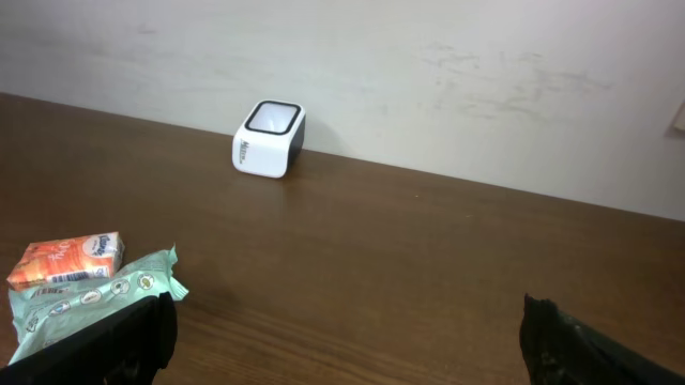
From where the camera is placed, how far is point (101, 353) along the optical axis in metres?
0.069

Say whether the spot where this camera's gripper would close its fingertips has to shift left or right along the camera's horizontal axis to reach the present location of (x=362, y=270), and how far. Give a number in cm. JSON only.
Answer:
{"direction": "right", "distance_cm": 2.5}

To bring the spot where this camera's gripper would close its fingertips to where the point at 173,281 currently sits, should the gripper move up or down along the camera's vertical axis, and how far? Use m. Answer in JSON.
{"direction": "down", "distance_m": 0.036}

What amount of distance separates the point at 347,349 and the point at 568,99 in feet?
1.625

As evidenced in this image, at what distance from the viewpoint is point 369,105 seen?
600 mm

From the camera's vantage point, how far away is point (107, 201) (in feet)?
1.457

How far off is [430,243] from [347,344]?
0.191m

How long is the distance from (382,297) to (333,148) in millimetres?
364

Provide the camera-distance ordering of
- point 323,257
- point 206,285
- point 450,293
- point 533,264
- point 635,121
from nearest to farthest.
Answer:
point 206,285 < point 450,293 < point 323,257 < point 533,264 < point 635,121

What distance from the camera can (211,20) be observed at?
1.975 ft

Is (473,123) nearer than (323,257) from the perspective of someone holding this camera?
No

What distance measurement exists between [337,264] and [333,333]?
90 mm

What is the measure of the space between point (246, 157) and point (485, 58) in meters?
0.396

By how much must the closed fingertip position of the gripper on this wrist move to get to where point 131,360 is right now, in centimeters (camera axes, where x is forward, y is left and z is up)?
(-1.5, 4.8, -0.5)

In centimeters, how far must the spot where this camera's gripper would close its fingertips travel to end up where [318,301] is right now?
24.7

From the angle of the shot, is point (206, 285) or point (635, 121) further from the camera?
point (635, 121)

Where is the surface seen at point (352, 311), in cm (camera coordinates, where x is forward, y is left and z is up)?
(32.3, -1.2, -11.2)

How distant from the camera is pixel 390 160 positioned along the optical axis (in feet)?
2.087

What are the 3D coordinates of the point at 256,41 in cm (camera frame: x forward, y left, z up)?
(59.9, 14.4, 26.0)

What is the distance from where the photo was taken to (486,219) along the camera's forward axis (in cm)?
49.8

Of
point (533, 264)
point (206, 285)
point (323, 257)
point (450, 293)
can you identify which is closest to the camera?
point (206, 285)

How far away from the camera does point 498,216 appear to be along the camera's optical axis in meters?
0.511

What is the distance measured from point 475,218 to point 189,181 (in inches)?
16.58

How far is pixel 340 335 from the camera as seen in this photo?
299 mm

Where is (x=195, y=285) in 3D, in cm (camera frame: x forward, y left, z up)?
(33.4, 13.9, -9.1)

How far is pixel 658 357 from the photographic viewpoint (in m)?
0.312

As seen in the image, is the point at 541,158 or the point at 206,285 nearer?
the point at 206,285
